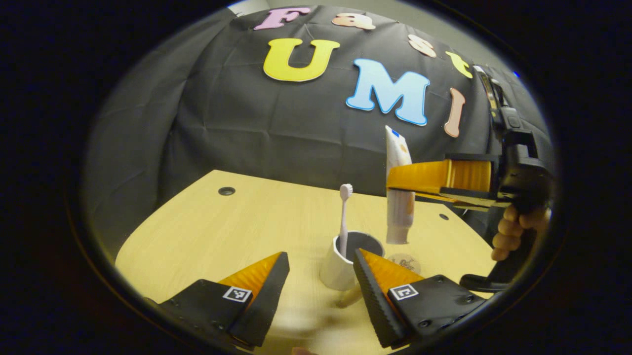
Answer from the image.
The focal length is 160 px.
Question: Which of the two, the spot at pixel 282,169 or the desktop located at 237,231, is further from the camera?
Answer: the spot at pixel 282,169

Question: Out of the spot at pixel 240,72 and the spot at pixel 407,281, which is closer in?
Answer: the spot at pixel 407,281

Question: Give me the range from the camera to the spot at pixel 386,93.
Answer: 56.4 cm

Question: Camera distance of the spot at pixel 314,291?
Answer: 22.3 cm

